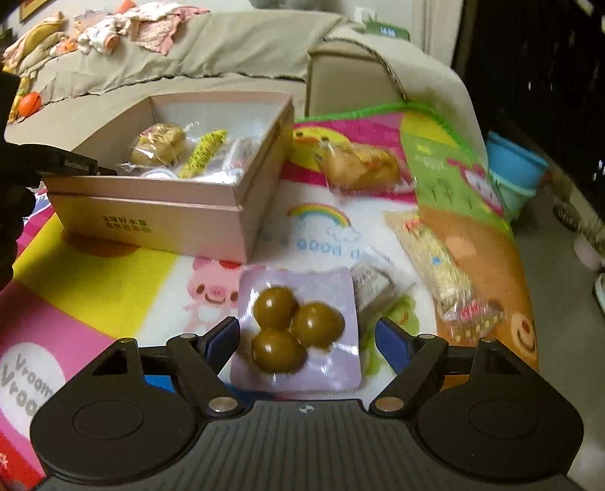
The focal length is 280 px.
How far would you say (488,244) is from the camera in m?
0.238

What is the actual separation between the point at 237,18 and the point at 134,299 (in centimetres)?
106.6

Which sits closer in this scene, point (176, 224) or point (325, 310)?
point (325, 310)

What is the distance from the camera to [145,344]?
0.152 m

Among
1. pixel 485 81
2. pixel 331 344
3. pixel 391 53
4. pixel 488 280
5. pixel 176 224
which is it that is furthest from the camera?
pixel 485 81

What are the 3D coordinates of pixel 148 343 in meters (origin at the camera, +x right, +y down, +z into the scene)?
(-0.101, 0.057, 0.153)

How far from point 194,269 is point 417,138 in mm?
375

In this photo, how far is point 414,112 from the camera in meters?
0.379

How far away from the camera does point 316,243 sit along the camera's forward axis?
22.2cm

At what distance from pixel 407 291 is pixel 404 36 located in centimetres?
95.8

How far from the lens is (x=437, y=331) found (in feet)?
0.565

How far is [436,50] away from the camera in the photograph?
56.0cm

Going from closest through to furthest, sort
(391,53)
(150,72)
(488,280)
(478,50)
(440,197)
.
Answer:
1. (488,280)
2. (440,197)
3. (391,53)
4. (478,50)
5. (150,72)

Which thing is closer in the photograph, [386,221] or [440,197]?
[386,221]

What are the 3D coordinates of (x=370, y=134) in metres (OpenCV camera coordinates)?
(0.094, -0.174, 0.382)

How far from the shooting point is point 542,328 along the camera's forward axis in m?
0.786

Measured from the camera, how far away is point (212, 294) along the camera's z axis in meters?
0.183

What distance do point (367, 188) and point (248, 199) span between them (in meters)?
0.132

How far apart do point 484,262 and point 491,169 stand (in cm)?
95.0

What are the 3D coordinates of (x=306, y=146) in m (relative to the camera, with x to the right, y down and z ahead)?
(0.000, -0.133, 0.337)

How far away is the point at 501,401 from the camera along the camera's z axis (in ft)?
0.158

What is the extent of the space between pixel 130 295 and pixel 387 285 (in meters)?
0.184

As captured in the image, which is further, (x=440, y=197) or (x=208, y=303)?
(x=440, y=197)
